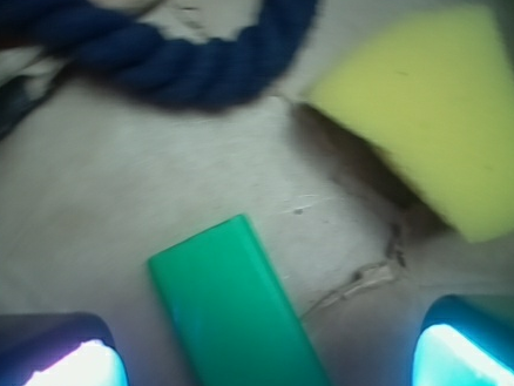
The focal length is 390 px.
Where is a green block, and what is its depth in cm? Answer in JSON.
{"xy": [250, 353], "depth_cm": 9.6}
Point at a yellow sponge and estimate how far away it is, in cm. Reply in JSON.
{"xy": [431, 90], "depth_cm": 8.5}
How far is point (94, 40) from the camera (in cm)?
9.3
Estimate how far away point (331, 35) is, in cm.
11.9
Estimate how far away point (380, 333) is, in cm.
11.3
